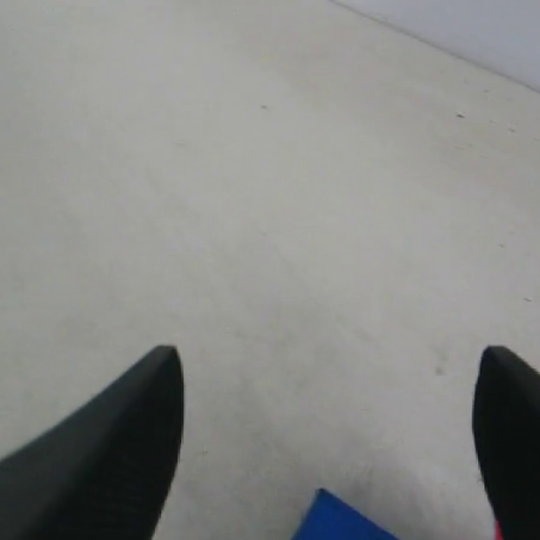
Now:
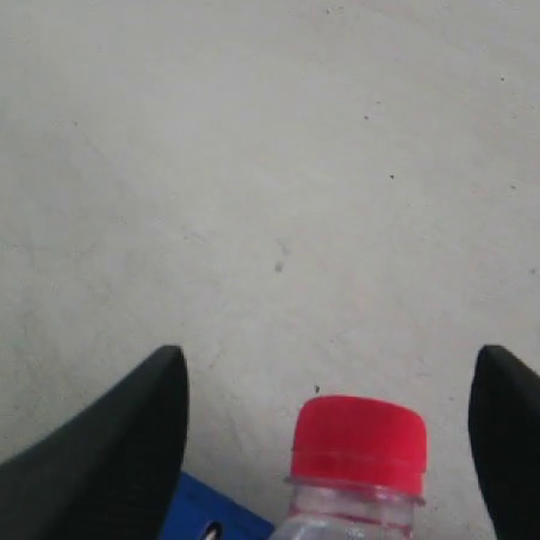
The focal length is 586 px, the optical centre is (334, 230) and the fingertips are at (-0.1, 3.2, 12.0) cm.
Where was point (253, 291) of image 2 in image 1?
[419, 390]
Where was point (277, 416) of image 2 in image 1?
[449, 494]
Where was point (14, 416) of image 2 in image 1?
[244, 473]
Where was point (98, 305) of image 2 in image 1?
[297, 388]
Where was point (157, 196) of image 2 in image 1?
[334, 300]
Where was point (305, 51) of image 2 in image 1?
[444, 182]
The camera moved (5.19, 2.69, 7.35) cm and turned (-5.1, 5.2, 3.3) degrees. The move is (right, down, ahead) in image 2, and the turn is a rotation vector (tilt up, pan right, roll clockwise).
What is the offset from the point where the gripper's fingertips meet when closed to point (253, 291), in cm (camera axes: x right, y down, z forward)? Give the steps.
In image 1: (419, 390)
Lens distortion: small
Corrected for the turn = (419, 390) rotated by (5.1, -5.2, -3.3) degrees = (371, 330)
Disparity in x = 371 − 253 = 118 px
Pixels from centre = 371 − 334 = 37 px
Depth = (focal length × move right − pixels from centre × move ahead) / disparity = (586 × 5.19 − 37 × 7.35) / 118 = (3041.34 − 271.95) / 118 = 2769.39 / 118 = 23.5 cm
Right of the camera = (x − centre x) × depth / focal length = (253 − 334) × 23.5 / 586 = -3.2 cm
Down from the camera = (y − centre y) × depth / focal length = (291 − 230) × 23.5 / 586 = 2.4 cm
Offset = (right, down, depth) − fingertips = (-3.2, 2.4, 23.5) − (-0.1, 3.2, 12.0) = (-3.1, -0.8, 11.5) cm
If I closed now, would that point be between the fingertips? no
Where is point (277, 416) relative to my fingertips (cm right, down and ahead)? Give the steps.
In image 1: (449, 494)
Lens distortion: small
Corrected for the turn = (449, 494) rotated by (5.1, -5.2, -3.3) degrees = (404, 425)
Disparity in x = 404 − 277 = 127 px
Pixels from centre = 404 − 334 = 70 px
Depth = (focal length × move right − pixels from centre × move ahead) / disparity = (586 × 5.19 − 70 × 7.35) / 127 = (3041.34 − 514.5) / 127 = 2526.84 / 127 = 19.9 cm
Right of the camera = (x − centre x) × depth / focal length = (277 − 334) × 19.9 / 586 = -1.9 cm
Down from the camera = (y − centre y) × depth / focal length = (416 − 230) × 19.9 / 586 = 6.3 cm
Offset = (right, down, depth) − fingertips = (-1.9, 6.3, 19.9) − (-0.1, 3.2, 12.0) = (-1.8, 3.1, 7.9) cm
If I closed now, would that point be between the fingertips? no
